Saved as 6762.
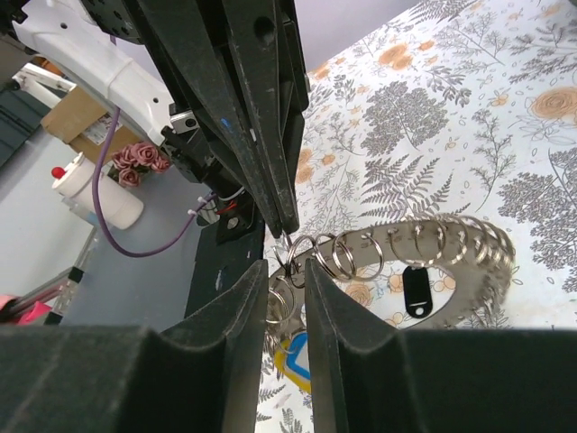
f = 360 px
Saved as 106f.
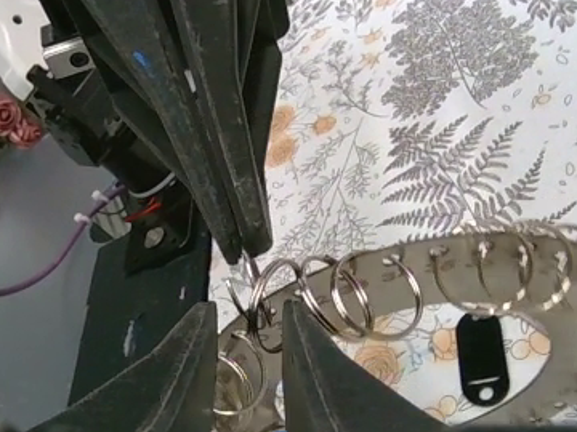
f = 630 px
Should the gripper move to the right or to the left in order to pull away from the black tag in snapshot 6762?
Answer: Left
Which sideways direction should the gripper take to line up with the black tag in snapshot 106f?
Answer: Right
